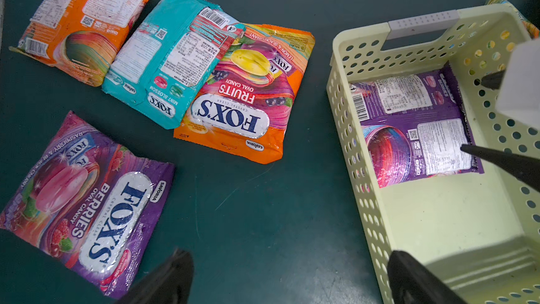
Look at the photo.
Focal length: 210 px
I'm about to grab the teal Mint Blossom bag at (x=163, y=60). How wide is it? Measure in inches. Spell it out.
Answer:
six inches
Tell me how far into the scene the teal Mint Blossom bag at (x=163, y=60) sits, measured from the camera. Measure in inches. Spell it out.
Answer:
ten inches
